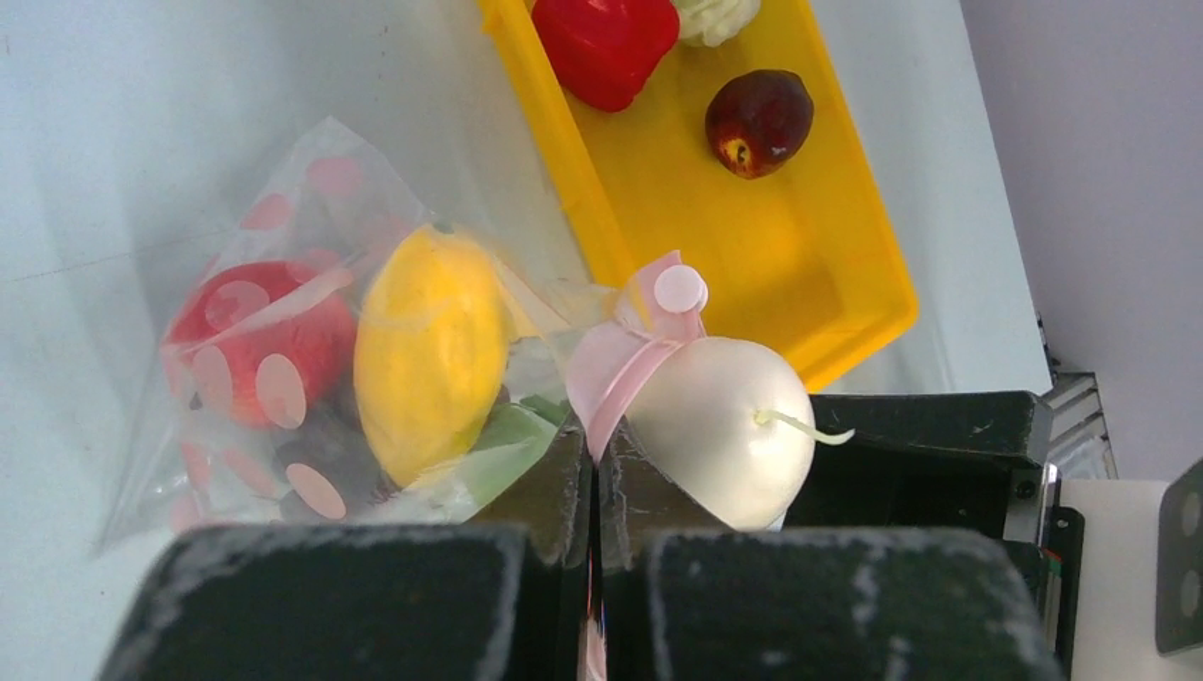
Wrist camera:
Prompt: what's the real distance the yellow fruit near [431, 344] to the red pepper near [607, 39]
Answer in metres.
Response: 0.252m

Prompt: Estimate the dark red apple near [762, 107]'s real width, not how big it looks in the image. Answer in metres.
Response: 0.079m

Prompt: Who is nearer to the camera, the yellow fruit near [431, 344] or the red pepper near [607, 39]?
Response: The yellow fruit

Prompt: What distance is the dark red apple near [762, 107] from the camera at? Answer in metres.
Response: 0.428m

